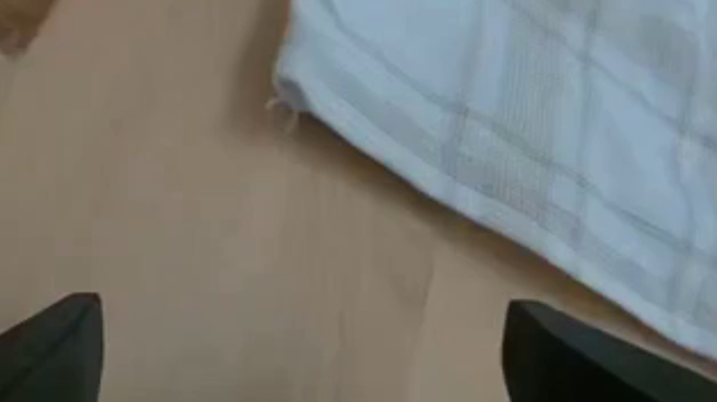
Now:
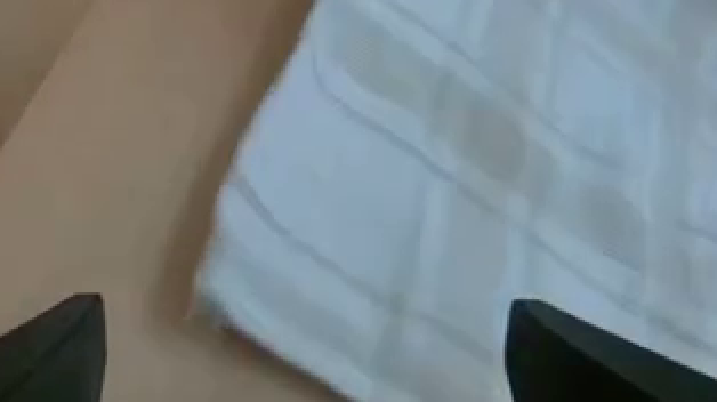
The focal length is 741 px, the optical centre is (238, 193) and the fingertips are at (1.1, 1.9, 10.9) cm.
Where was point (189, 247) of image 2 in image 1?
[268, 38]
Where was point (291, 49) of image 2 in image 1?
out of view
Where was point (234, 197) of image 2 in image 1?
out of view
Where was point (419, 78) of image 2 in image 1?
out of view
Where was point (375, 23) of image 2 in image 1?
out of view
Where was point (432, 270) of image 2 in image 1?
[492, 81]
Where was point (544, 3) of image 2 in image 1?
out of view
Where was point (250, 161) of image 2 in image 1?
out of view
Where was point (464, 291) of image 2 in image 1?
[523, 102]
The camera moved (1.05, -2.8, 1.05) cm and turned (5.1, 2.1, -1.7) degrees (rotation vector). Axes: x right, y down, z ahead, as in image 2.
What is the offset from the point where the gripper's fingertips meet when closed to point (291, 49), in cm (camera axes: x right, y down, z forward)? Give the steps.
Match in image 1: out of view, so can't triangulate
Depth ≈ 18.3 cm
Right of the camera = (x − centre x) × depth ÷ focal length = (291 − 238) × 18.3 ÷ 741 = 1.3 cm
Down from the camera = (y − centre y) × depth ÷ focal length = (49 − 193) × 18.3 ÷ 741 = -3.6 cm
Offset = (right, down, depth) − fingertips = (1.3, -3.6, 18.3) − (1.1, 1.9, 10.9) = (0.2, -5.5, 7.4) cm
Between the fingers? no
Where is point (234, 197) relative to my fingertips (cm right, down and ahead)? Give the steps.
Match in image 1: out of view, so can't triangulate
Depth ≈ 15.1 cm
Right of the camera = (x − centre x) × depth ÷ focal length = (234 − 238) × 15.1 ÷ 741 = -0.1 cm
Down from the camera = (y − centre y) × depth ÷ focal length = (197 − 193) × 15.1 ÷ 741 = 0.1 cm
Offset = (right, down, depth) − fingertips = (-0.1, 0.1, 15.1) − (1.1, 1.9, 10.9) = (-1.2, -1.8, 4.2) cm
Between the fingers? no
